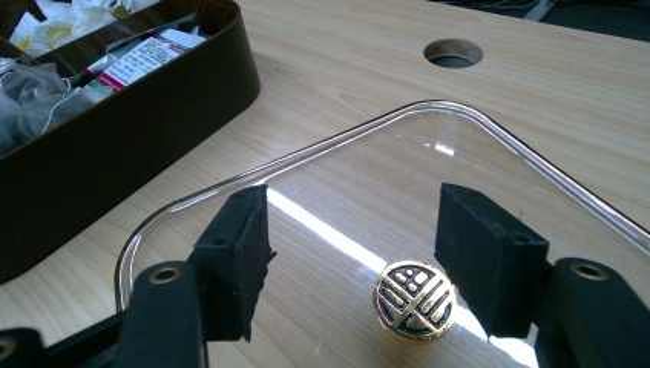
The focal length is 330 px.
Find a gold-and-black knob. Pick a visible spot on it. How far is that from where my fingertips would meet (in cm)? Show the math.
Where the fingertips would meet: at (350, 203), depth ≈ 11.2 cm
Gold-and-black knob: at (414, 299), depth ≈ 13.0 cm
Forward = object depth - fingertip depth = 13.0 - 11.2 = 1.8 cm
Right of the fingertips ≈ 2.7 cm
Down from the fingertips ≈ 3.9 cm
Total distance = √(forward² + right² + down²) = √(1.8² + 2.7² + 3.9²) = 5.1 cm
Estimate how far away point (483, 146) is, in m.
0.22
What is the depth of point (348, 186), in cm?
21.0
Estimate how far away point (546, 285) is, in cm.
6.9
